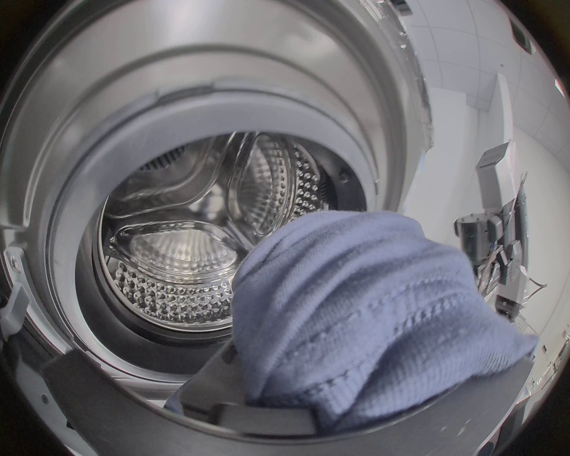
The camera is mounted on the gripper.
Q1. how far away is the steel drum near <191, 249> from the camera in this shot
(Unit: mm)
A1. Depth: 352 mm.

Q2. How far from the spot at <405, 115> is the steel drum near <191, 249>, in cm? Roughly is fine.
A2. I'd say 47 cm.

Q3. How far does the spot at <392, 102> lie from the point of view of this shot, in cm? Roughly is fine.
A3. The spot at <392, 102> sits about 9 cm away.

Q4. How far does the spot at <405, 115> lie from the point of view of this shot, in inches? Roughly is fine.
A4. 4 in.

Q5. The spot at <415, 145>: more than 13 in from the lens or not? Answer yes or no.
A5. no

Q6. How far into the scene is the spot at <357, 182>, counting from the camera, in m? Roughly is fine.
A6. 0.12 m from the camera.

